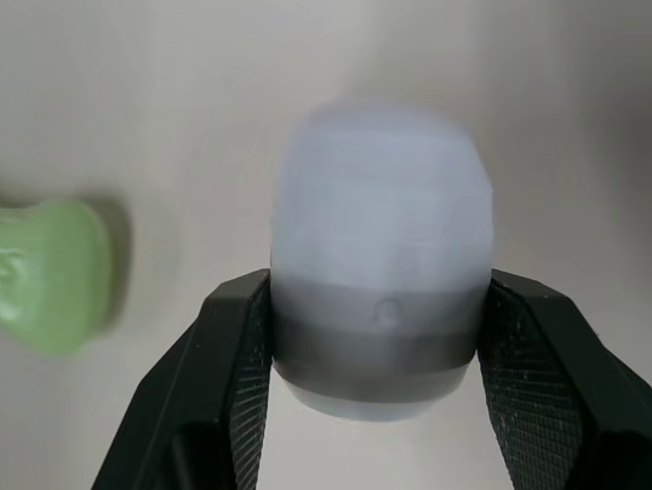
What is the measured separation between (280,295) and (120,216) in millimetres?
122

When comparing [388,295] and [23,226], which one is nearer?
[388,295]

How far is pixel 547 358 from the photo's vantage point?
0.067 m

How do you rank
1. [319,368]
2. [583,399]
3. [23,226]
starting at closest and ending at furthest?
[583,399], [319,368], [23,226]

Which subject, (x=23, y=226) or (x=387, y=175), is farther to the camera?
(x=23, y=226)

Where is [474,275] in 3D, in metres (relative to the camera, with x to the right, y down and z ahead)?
(0.026, 0.005, 0.083)

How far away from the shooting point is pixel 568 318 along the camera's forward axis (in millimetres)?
71

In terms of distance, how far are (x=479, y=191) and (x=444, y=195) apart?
1.7 centimetres

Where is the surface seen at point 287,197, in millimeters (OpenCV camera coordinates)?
(-7, -9, 86)

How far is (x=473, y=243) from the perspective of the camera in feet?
0.275

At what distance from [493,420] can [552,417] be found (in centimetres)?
2.1

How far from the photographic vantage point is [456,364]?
0.278ft

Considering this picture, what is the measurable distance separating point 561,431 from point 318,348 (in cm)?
3.8

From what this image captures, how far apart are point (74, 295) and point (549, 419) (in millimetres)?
147

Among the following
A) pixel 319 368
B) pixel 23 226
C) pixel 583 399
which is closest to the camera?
pixel 583 399

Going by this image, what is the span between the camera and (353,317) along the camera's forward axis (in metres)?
0.079

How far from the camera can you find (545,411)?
2.65 inches

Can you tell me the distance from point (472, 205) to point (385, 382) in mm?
35

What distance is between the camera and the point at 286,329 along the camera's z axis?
85 millimetres

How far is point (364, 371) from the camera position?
80mm

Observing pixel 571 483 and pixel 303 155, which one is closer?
pixel 571 483

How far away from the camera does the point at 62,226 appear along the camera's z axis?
15.6 cm

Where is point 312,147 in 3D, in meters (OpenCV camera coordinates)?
(-0.003, -0.018, 0.087)
